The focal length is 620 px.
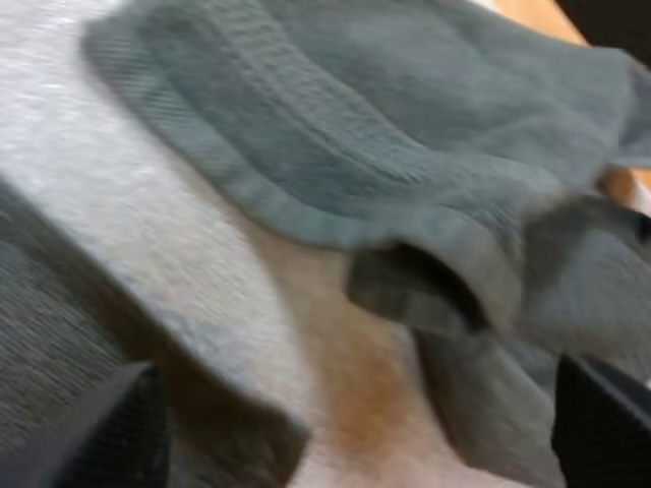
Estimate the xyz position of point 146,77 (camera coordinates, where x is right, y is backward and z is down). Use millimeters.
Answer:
(-75, -250, -71)

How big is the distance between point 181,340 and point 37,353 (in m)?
0.049

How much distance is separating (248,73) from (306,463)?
165mm

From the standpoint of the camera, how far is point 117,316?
22.2 cm

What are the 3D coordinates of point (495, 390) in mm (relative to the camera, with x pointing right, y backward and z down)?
(69, -263, 58)

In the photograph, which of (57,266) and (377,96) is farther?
(377,96)

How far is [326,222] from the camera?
264mm

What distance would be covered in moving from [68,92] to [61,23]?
0.030 meters

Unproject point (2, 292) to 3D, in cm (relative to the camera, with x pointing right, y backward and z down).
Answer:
(-10.8, -20.5, 1.3)

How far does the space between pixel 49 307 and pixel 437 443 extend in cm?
17.2

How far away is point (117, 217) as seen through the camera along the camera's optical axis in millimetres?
233

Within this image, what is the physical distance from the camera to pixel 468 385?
0.871 feet

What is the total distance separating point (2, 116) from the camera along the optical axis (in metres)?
0.222

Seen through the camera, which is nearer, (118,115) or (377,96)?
(118,115)

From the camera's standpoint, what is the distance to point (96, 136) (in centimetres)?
23.8

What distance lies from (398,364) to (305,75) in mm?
140

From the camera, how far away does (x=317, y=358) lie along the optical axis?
26.0 cm

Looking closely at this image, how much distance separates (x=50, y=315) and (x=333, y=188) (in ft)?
0.403

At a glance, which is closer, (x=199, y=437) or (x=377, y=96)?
(x=199, y=437)

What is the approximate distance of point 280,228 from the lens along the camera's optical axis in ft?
0.858

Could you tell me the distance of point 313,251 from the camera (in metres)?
0.274
